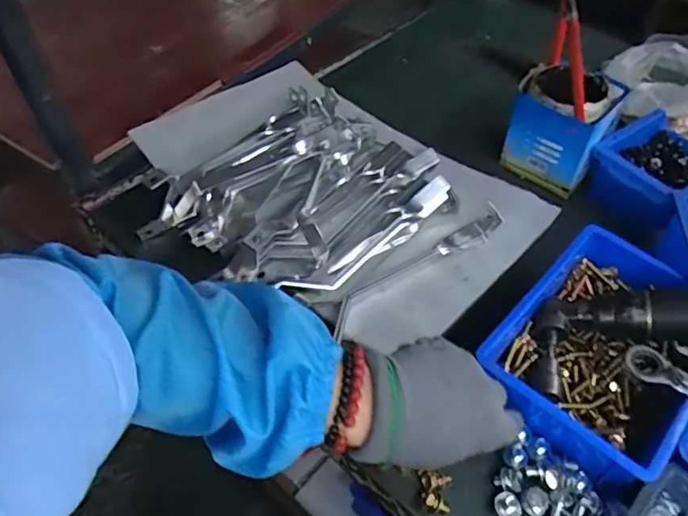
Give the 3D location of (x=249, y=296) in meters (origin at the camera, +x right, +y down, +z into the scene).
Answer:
(-0.065, 0.026, 0.385)

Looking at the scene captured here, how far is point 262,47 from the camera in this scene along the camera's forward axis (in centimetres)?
131.1

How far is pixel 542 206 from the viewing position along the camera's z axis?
2.045 feet

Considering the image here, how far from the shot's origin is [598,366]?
0.482m

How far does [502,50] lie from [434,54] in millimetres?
106

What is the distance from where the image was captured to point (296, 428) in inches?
13.07

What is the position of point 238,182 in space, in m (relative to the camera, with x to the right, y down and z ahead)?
(-0.114, -0.081, 0.606)

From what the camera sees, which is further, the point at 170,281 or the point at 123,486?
the point at 123,486

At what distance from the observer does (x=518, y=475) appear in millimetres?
431

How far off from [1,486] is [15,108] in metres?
1.138

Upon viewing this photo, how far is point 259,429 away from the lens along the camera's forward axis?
329 millimetres

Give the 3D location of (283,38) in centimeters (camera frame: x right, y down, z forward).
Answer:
(-14.0, -51.0, 131.2)

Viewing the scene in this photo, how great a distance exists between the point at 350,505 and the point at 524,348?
1.498 feet

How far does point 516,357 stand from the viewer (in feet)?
1.551

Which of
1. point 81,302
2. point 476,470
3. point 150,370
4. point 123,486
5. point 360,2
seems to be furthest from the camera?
point 360,2

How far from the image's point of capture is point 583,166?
609 millimetres

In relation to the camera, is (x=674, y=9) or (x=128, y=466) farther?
(x=674, y=9)

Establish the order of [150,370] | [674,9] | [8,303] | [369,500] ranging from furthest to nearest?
[674,9] > [369,500] > [150,370] > [8,303]

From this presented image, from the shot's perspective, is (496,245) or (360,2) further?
(360,2)

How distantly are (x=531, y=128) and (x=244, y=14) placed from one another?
3.452 ft

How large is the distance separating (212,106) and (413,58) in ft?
1.028

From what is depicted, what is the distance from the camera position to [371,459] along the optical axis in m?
0.353

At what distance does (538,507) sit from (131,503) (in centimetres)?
96.7
